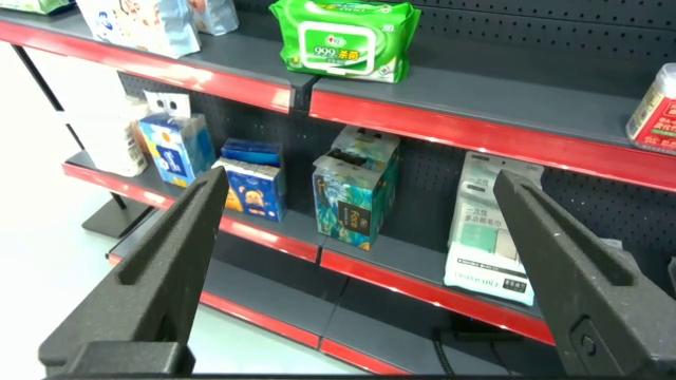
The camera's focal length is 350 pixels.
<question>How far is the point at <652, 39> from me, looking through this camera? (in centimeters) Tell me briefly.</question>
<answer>The range from the camera to the point at <652, 39> is 56.8 cm.</answer>
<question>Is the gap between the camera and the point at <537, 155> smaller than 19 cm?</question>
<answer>No</answer>
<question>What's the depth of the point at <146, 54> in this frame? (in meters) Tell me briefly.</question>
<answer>In camera coordinates, the point at <146, 54> has a depth of 0.594 m.</answer>
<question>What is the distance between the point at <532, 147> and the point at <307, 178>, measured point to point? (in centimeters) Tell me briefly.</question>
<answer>distance from the point at <532, 147> to the point at <307, 178> is roughly 58.4 cm</answer>
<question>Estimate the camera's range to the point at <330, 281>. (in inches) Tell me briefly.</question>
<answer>The point at <330, 281> is at a depth of 43.3 in.</answer>
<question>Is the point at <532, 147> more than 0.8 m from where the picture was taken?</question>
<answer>No</answer>
